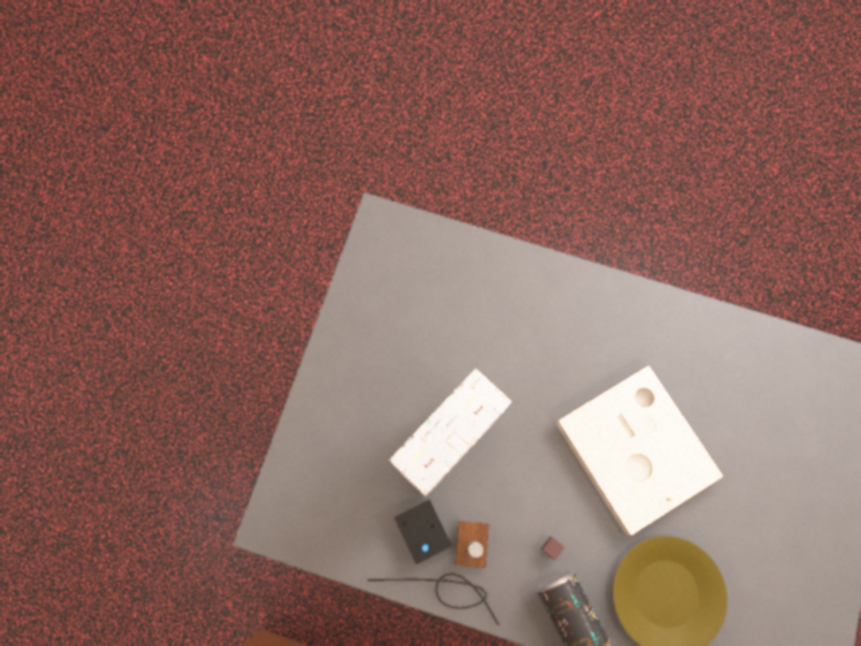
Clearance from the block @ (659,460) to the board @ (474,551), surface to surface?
Roughly 0.186 meters.
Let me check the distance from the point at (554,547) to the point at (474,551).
Roughly 0.138 meters.
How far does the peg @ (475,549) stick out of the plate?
Roughly 0.054 meters.
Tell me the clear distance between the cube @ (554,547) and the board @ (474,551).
Roughly 0.087 meters.
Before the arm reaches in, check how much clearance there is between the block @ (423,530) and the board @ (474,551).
Roughly 0.008 meters.
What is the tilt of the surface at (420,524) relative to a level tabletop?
Roughly 0°.
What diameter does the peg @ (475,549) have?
Roughly 0.022 meters.
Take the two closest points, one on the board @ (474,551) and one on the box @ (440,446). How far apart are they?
Roughly 0.067 meters.
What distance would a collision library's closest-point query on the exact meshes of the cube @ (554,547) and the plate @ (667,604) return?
Roughly 0.090 meters.
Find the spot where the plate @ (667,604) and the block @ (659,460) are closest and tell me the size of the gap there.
Roughly 0.019 meters.
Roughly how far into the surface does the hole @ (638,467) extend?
Roughly 0.010 meters.
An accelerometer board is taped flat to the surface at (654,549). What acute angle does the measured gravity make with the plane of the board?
Roughly 63°.
